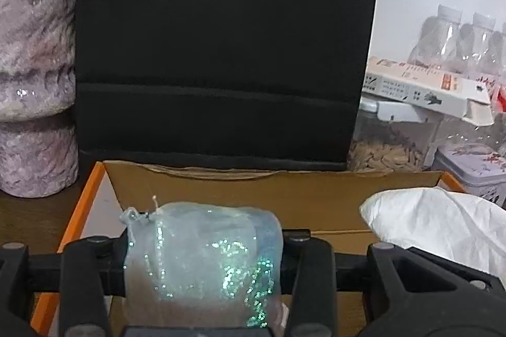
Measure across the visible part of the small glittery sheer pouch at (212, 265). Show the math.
Physical size ≈ 4.2 cm
Opposite edges: (123, 265), (280, 265)
Size in pixels = 280 - 123 = 157 px
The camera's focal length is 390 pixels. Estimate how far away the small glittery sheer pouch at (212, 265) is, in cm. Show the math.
Distance = focal length · physical size / size in pixels = 390 · 4.2 / 157 = 10.4 cm
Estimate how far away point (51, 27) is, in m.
0.312
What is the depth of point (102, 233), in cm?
27.6
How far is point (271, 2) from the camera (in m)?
0.300
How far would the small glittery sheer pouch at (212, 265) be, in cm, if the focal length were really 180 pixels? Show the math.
Distance = focal length · physical size / size in pixels = 180 · 4.2 / 157 = 4.8 cm
